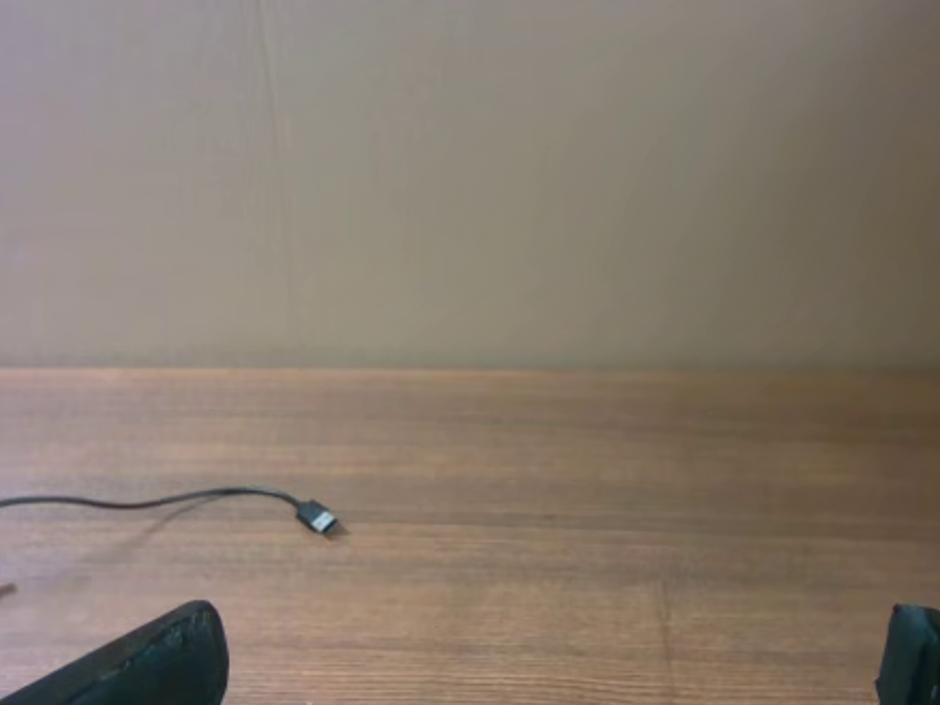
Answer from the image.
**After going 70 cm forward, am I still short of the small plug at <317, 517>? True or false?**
False.

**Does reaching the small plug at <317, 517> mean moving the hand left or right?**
Left.

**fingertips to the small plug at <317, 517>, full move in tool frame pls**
Left 15.2 cm, down 17.8 cm and forward 27.7 cm.

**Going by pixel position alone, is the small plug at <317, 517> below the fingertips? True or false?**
False.

